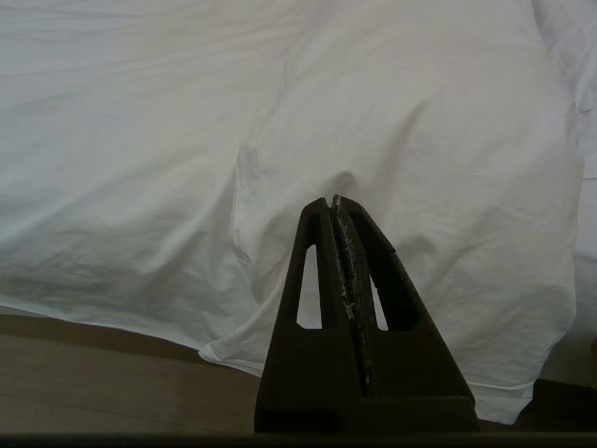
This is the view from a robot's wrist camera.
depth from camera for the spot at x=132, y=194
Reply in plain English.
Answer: Looks like 16.3 inches.
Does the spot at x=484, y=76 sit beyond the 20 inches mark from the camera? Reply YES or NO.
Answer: NO
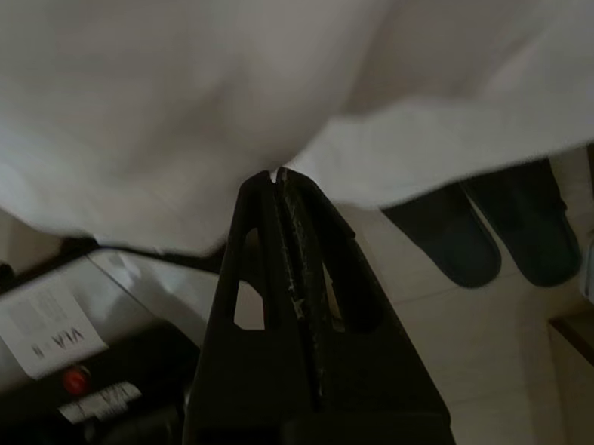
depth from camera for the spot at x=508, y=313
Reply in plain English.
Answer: Looks like 39.5 inches.
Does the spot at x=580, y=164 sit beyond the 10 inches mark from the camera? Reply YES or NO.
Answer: YES
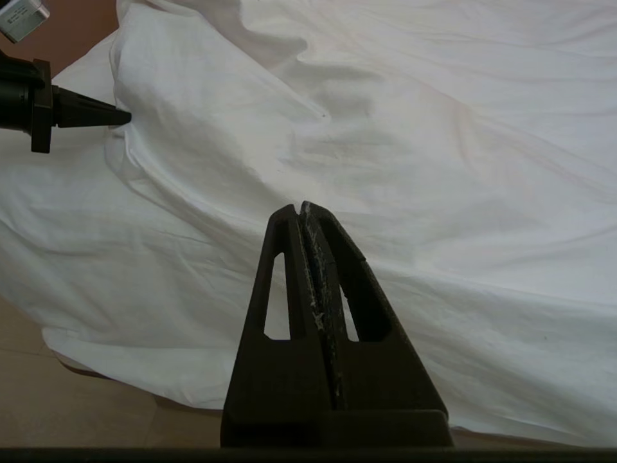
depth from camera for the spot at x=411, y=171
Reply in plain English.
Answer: Looks like 13.0 inches.
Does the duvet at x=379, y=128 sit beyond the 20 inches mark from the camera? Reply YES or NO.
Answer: NO
